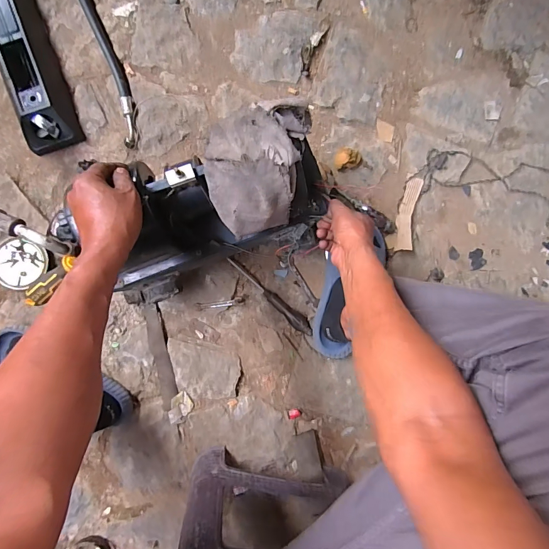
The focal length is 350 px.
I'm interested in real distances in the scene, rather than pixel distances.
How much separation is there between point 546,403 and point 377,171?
56.7cm

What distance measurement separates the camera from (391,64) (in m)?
0.744

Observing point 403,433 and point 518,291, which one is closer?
point 403,433

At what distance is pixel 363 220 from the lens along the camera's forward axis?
0.495 meters

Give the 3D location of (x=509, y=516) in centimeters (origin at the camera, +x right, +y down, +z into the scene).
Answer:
(15.2, 15.6, 22.4)

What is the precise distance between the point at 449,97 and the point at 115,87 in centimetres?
71.0

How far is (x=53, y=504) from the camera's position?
24.6 cm

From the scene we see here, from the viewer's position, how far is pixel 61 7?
0.732m

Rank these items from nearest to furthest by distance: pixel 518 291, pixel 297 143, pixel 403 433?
pixel 403 433 < pixel 297 143 < pixel 518 291

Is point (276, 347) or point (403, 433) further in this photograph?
point (276, 347)

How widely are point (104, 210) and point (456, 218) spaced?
70.6 centimetres

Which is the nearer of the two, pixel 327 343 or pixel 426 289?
pixel 426 289

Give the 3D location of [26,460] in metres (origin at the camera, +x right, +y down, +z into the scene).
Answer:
(-0.167, 0.125, 0.249)

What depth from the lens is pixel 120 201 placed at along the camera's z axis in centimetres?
39.0

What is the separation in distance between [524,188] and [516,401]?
0.609 meters

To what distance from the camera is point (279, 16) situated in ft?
2.397

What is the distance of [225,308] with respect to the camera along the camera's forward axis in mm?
746

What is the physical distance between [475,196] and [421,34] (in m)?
0.370

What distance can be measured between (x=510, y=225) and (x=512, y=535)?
2.354 feet

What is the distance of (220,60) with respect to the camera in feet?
2.427

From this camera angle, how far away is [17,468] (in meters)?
0.244

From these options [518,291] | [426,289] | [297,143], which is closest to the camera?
[297,143]

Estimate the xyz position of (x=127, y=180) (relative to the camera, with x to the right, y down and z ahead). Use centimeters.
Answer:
(-17.3, -11.2, 42.4)
